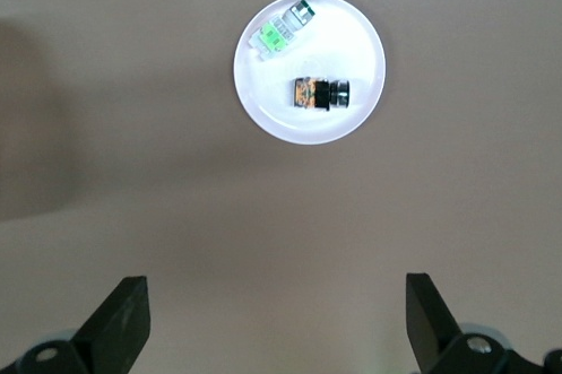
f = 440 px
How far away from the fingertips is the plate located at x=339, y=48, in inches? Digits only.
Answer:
16.1
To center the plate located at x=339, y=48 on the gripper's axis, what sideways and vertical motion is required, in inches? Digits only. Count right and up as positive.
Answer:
[2.2, 4.3]
